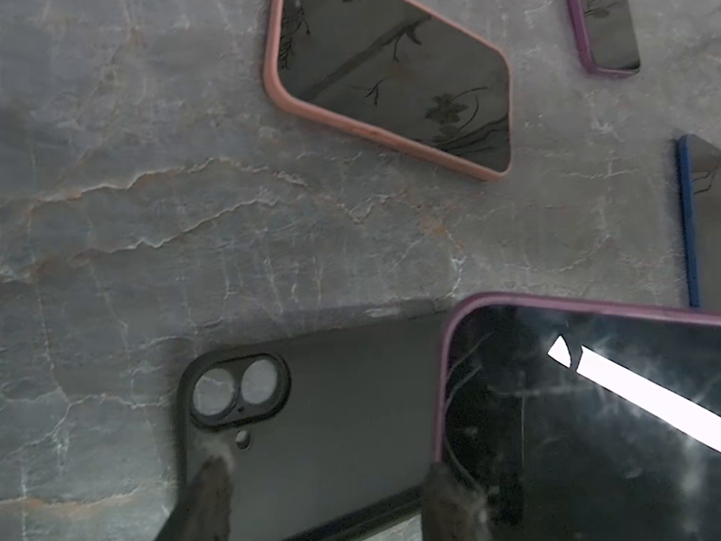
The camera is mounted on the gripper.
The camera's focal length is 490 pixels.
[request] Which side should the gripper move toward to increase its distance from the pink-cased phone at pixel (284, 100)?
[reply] Right
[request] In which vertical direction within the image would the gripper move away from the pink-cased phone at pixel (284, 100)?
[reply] Down
